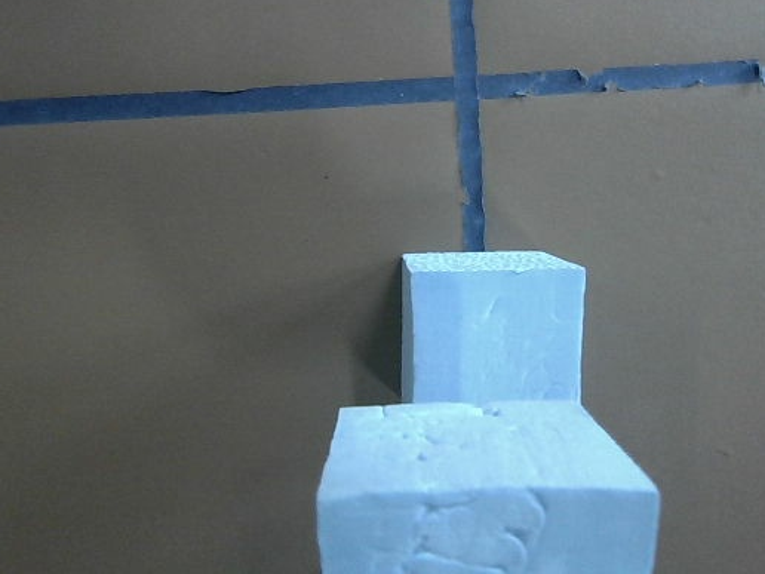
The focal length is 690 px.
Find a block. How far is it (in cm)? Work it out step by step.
Position in the image: (510, 485)
Edge pixels: (320, 487), (654, 487)
Apparent size = 654 - 320 = 334 px
Physical size ≈ 6.3 cm
Distance from the camera = focal length · physical size / apparent size = 690 · 6.3 / 334 = 13.0 cm
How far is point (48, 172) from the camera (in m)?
0.270
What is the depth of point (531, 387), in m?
0.233
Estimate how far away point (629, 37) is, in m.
0.288
